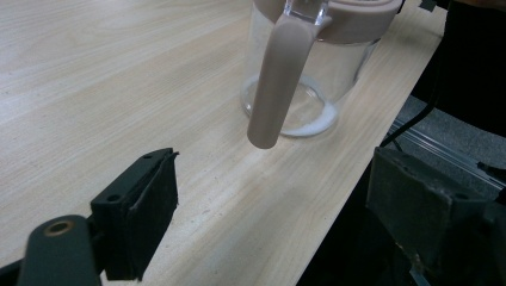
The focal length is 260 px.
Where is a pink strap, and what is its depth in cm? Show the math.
Location: (277, 84)
Endpoints: (261, 69), (296, 84)
Apparent span = √((296 − 261)² + (84 − 69)²) = 38 px
True span ≈ 1.7 cm
Distance = focal length × true span ÷ apparent span = 260 × 1.7 ÷ 38 = 11.6 cm
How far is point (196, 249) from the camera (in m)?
0.130
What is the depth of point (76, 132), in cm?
16.2
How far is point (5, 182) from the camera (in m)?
0.135
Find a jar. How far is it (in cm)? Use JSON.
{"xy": [310, 76], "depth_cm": 14.5}
